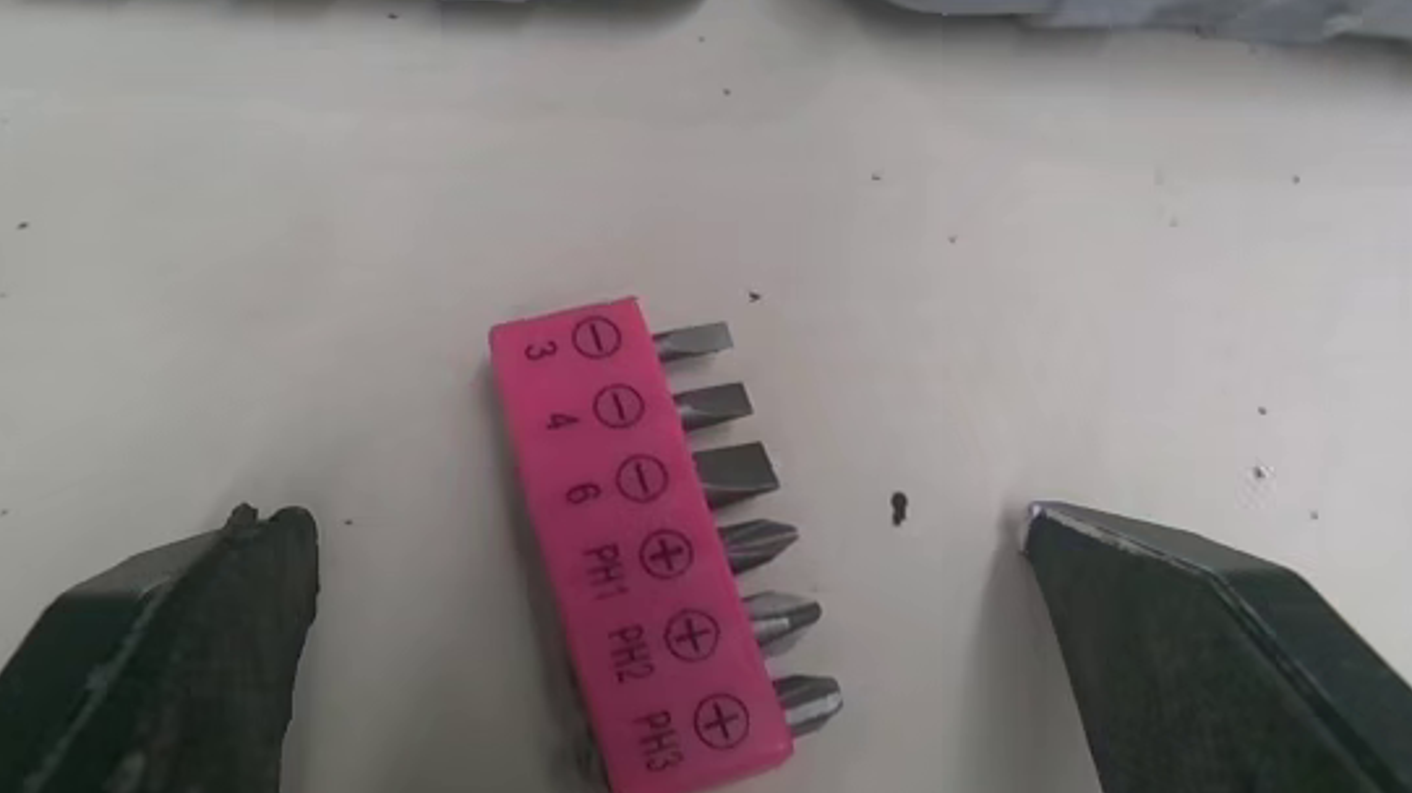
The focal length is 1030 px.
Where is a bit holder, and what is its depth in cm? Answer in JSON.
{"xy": [622, 567], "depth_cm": 8.9}
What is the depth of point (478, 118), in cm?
12.2
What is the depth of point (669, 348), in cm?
10.7
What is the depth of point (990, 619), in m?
0.100
